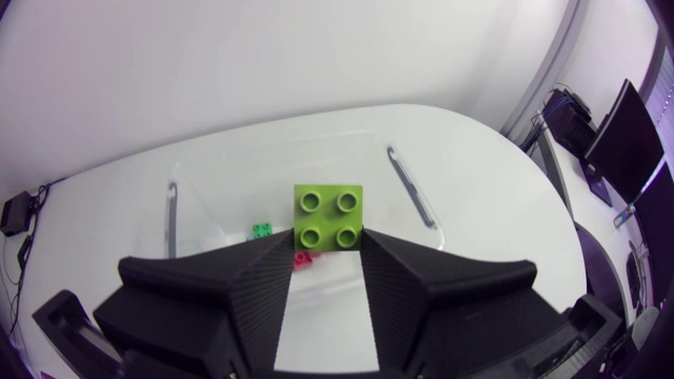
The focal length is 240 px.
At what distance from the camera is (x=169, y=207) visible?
21.6 centimetres

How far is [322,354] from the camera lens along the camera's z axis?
274 millimetres

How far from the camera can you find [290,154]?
0.278 meters

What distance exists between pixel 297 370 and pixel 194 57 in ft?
1.857

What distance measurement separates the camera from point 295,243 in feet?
0.325

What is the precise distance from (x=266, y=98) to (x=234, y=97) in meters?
0.077

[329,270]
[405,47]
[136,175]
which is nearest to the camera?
[329,270]

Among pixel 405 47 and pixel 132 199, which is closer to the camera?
pixel 132 199

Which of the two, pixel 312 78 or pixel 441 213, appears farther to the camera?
pixel 312 78

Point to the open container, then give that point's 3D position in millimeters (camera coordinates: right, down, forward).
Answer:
(409, 190), at (100, 23, 277)

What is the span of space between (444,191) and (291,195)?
13.70 inches

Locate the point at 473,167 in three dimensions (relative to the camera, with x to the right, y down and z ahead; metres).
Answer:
(0.386, -0.009, 0.547)

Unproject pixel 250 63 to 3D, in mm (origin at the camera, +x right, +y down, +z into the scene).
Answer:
(-160, -224, 442)

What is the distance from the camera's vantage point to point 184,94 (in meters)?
0.427

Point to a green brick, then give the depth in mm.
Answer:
[261, 228], 365 mm

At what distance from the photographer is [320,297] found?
33.1 centimetres

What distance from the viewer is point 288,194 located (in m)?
0.332

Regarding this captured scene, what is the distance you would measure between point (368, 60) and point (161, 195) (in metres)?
0.563

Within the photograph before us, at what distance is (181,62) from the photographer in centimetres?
37.1
